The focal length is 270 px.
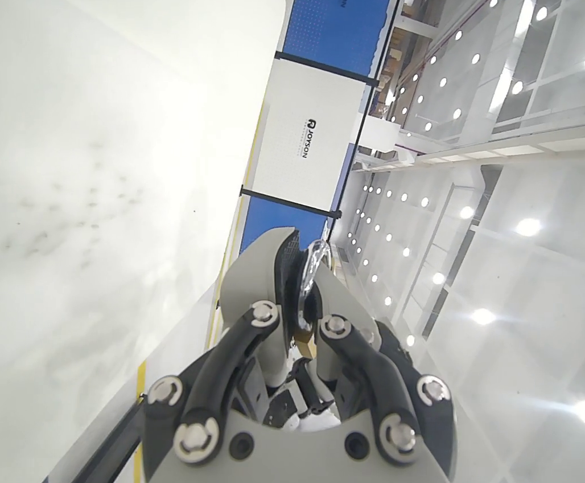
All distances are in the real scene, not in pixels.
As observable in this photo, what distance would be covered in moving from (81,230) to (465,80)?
12.911 metres

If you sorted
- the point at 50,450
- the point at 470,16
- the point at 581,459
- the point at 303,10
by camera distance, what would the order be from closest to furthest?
the point at 50,450 < the point at 303,10 < the point at 581,459 < the point at 470,16

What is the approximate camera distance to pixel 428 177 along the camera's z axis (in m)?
10.759

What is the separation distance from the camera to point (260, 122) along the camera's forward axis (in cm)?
307.7

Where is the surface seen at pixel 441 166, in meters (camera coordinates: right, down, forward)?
(5.815, -2.925, 10.384)

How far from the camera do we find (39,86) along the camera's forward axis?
0.445ft

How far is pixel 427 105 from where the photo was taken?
36.978 ft

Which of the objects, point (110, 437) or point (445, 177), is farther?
point (445, 177)

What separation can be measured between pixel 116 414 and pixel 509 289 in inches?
352.97

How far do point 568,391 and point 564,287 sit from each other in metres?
2.344

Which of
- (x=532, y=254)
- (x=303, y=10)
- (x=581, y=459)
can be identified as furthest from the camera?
(x=532, y=254)

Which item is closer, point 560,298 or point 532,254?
point 560,298

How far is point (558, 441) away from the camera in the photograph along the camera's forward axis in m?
4.897

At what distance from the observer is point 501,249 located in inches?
298.26

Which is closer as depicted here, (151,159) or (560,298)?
(151,159)

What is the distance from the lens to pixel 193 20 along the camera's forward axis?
0.822 feet

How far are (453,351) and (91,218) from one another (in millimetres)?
9713

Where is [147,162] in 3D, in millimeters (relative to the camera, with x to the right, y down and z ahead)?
(-128, -70, 247)

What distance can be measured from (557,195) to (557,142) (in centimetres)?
139.0

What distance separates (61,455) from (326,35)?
3.456 meters

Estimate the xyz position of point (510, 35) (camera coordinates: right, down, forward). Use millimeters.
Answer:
(6825, -6520, 7951)

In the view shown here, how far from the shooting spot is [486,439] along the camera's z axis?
239.51 inches

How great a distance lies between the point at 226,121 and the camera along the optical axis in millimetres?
414
